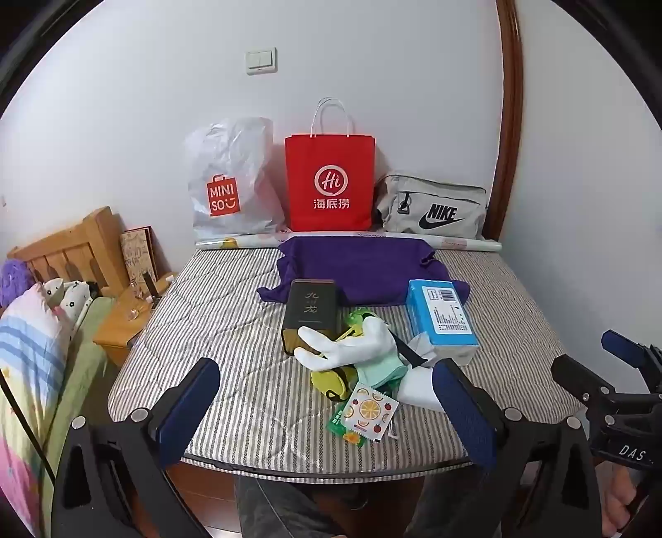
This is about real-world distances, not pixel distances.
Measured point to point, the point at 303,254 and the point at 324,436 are 42 centimeters apart.
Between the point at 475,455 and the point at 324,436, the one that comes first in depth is the point at 475,455.
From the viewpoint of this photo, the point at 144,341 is 39 centimeters away.
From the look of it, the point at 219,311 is 46 centimeters from the camera.
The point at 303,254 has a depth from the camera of 60 centimeters.
